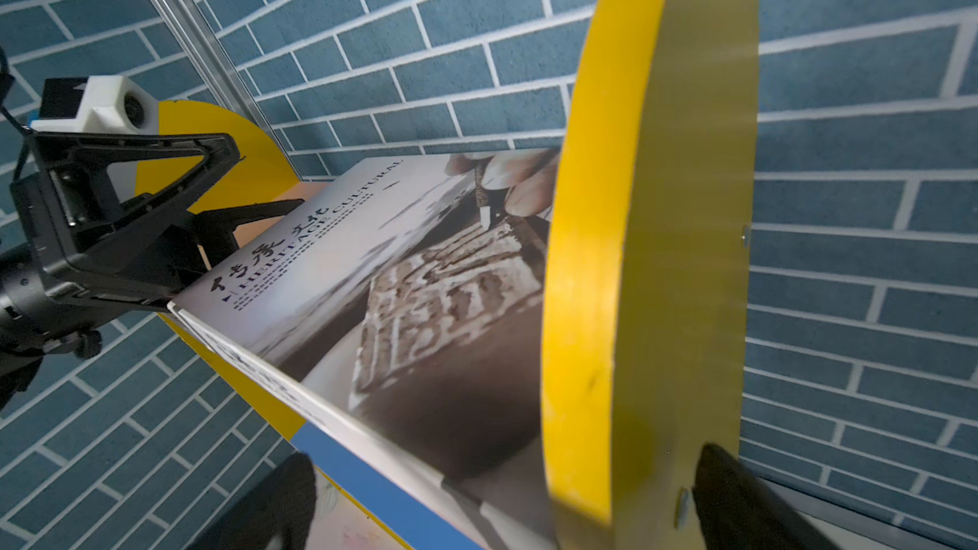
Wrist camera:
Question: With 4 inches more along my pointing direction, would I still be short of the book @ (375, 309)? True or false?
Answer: False.

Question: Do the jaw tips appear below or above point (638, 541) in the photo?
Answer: Above.

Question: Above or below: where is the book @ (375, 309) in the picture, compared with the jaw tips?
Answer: Above.

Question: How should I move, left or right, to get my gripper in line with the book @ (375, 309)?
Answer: Left.

